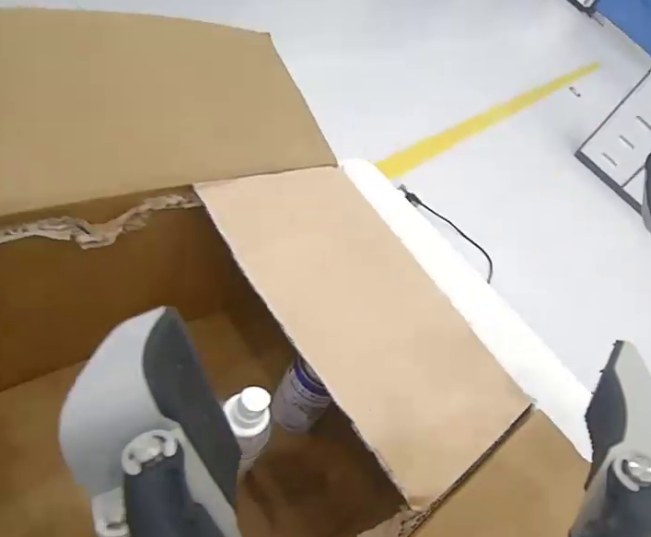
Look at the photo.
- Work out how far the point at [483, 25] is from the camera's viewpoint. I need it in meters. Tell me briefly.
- Close to 3.26 m.
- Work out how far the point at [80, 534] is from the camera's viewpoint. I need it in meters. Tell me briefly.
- Close to 0.31 m.
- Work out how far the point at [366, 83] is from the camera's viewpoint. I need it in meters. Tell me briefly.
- Close to 2.14 m.
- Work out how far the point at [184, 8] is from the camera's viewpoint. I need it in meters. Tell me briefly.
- Close to 1.94 m.
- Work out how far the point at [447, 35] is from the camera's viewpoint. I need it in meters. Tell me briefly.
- Close to 2.88 m.
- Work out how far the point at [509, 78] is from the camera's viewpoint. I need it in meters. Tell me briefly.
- Close to 2.85 m.
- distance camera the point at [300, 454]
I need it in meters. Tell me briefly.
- It's about 0.36 m away.
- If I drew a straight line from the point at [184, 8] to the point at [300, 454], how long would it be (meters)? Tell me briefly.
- approx 2.05 m
